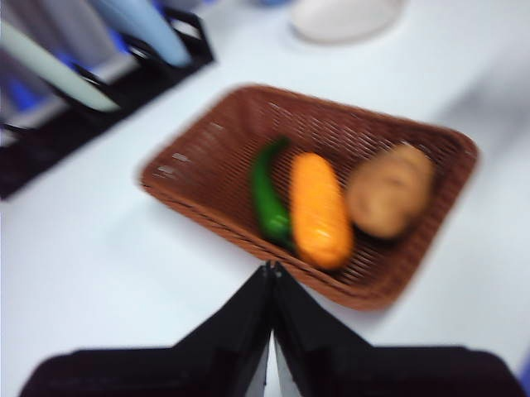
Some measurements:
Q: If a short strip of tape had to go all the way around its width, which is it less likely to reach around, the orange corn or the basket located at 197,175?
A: the basket
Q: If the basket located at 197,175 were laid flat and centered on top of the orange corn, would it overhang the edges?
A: yes
